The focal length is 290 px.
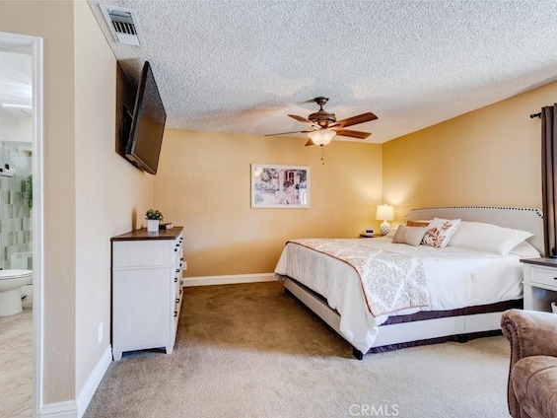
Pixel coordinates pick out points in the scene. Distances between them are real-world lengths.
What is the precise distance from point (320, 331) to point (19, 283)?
11.0 ft

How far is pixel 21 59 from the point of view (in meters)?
2.55

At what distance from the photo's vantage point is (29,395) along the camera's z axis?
6.31 ft

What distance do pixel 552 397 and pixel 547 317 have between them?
0.47 meters

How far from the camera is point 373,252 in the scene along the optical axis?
296 cm

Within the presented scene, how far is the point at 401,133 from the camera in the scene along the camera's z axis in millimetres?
5085

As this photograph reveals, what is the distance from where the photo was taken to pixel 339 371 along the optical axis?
2235 mm

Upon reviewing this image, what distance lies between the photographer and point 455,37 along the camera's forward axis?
88.7 inches

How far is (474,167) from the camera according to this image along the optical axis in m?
3.84

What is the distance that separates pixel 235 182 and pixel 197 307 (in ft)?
7.04

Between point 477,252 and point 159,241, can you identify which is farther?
point 477,252

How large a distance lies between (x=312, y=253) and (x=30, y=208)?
4.48 meters

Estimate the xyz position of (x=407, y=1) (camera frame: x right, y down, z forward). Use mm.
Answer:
(820, -1319, 1861)

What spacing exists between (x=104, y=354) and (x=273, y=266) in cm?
324

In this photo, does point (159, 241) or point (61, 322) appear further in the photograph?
point (159, 241)

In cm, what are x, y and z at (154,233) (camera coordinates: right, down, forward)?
(-116, 23, 275)

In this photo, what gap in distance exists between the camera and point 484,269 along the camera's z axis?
273cm

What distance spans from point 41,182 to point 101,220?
1.84 ft

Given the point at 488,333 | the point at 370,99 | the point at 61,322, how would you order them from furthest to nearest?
the point at 370,99
the point at 488,333
the point at 61,322

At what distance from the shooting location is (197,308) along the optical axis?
12.1ft

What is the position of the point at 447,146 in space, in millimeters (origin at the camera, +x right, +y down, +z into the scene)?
(2468, -918, 4285)

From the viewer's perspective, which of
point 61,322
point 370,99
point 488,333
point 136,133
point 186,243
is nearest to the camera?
point 61,322

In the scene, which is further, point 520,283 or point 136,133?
point 520,283
